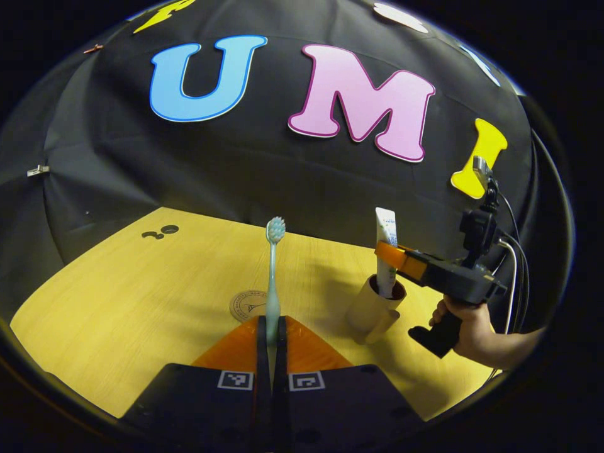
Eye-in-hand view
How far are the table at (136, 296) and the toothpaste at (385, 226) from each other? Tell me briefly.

Measured point to point, the table at (136, 296) and the toothpaste at (385, 226) are 0.436 m apart.

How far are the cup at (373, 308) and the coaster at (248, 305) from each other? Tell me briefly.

Measured point to point, the cup at (373, 308) and the coaster at (248, 305) are 0.214 m apart.

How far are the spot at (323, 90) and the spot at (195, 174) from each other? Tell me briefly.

Measured point to point, the spot at (323, 90) and the spot at (195, 174) are 0.424 m apart.

